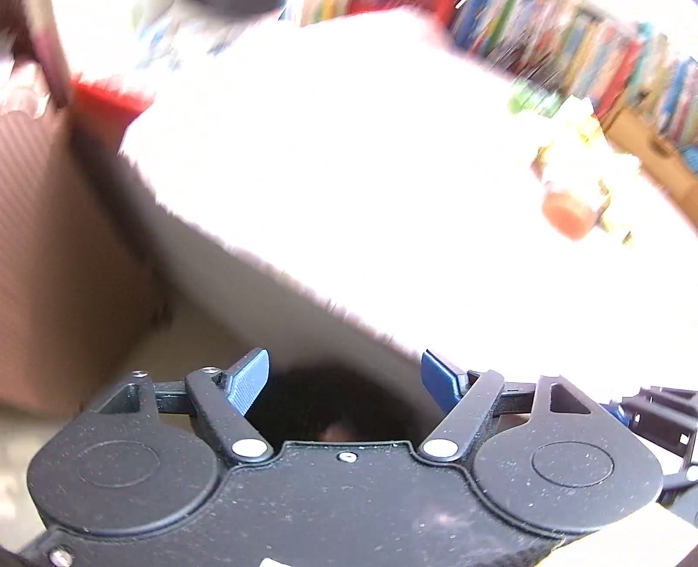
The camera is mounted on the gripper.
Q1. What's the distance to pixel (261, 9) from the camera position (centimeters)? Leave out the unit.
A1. 34.9

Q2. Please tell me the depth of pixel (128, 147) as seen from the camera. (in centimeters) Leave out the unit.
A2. 21.6

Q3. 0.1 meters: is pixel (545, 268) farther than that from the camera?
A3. yes

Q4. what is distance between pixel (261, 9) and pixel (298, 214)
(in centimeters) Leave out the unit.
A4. 36.6

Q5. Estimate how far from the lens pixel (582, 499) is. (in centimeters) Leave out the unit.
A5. 3.6

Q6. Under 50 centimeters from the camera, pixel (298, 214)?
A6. yes

